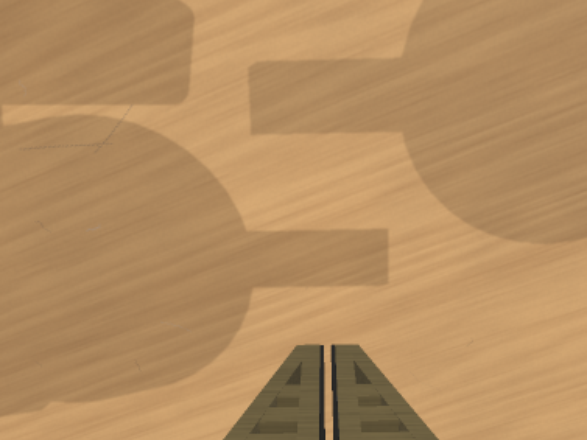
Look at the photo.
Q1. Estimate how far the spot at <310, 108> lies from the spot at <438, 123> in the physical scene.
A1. 3.1 cm

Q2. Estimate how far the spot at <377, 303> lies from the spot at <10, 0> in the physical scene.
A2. 11.6 cm

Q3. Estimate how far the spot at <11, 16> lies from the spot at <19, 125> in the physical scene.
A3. 2.5 cm

